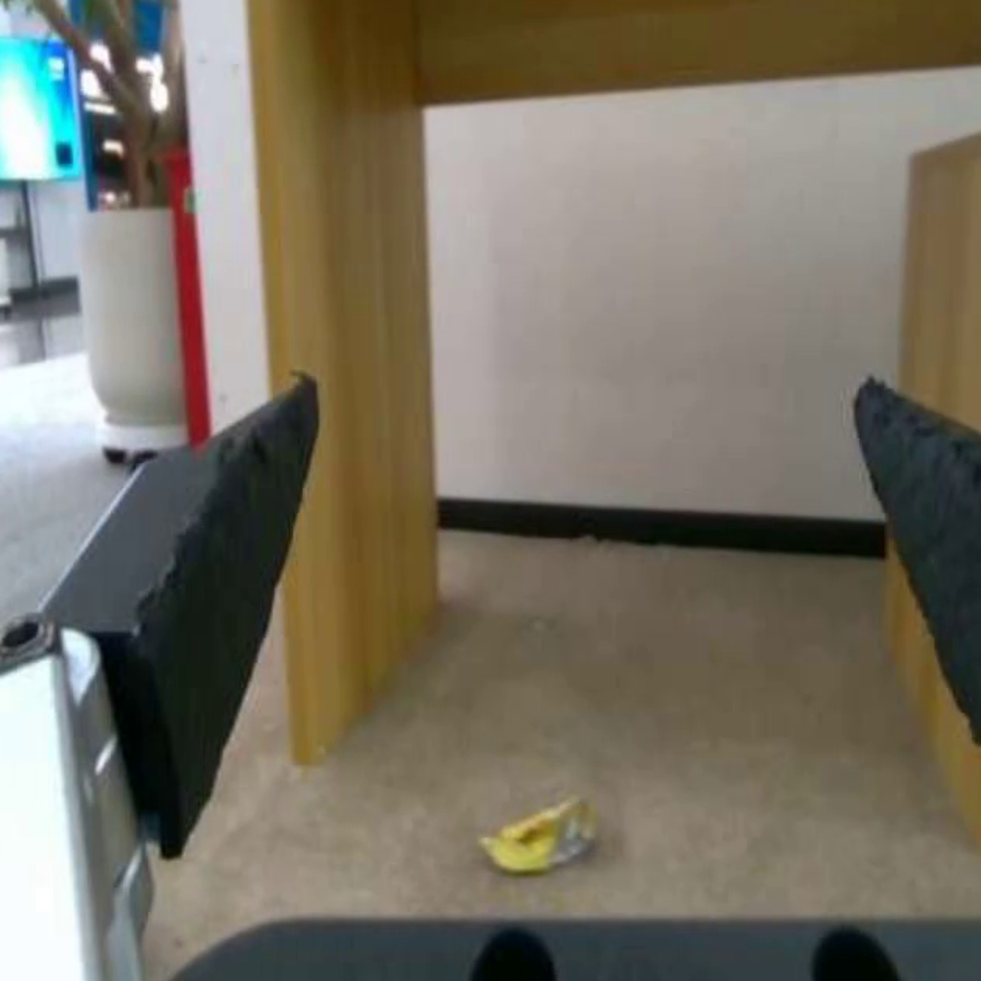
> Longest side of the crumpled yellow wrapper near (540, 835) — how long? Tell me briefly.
Judging from the image, the crumpled yellow wrapper near (540, 835) is about 4.3 in long.
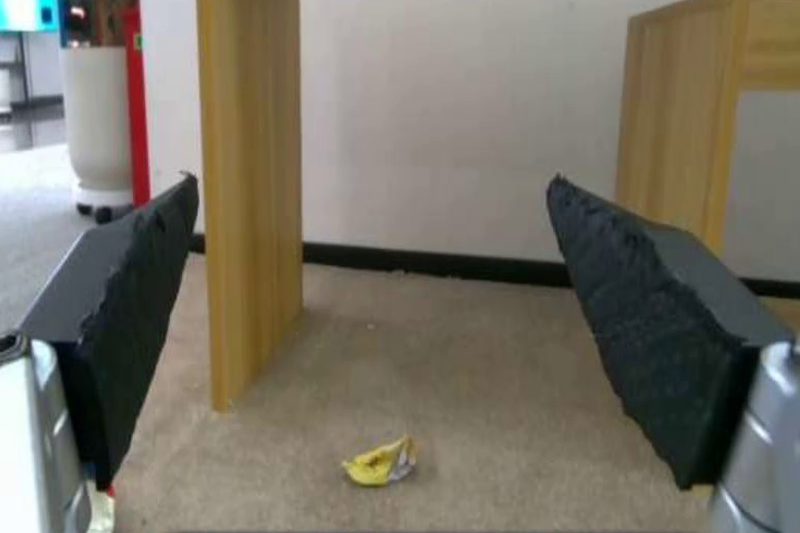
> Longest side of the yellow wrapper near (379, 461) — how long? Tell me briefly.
Judging from the image, the yellow wrapper near (379, 461) is about 4.0 in long.
